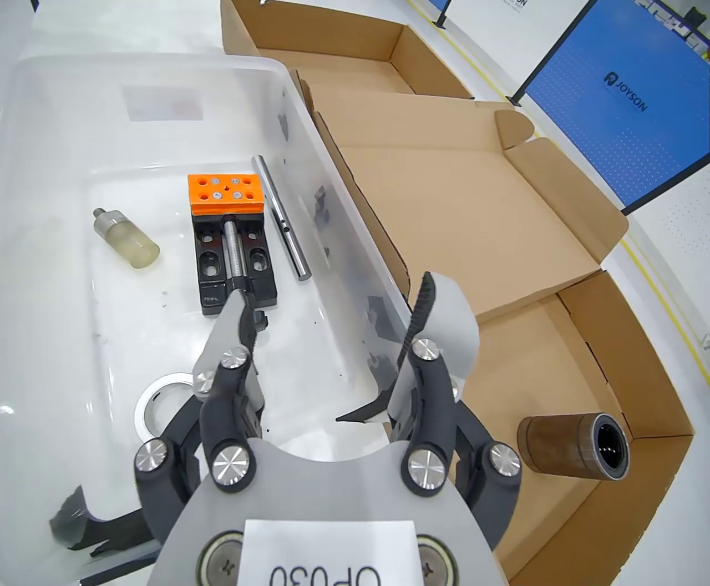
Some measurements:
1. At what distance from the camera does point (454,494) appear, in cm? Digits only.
5.6
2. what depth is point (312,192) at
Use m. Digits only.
0.224
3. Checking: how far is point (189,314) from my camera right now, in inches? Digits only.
8.5
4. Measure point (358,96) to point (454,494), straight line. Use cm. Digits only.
34.9
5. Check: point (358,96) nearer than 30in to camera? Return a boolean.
True
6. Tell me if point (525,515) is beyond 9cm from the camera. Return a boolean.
True
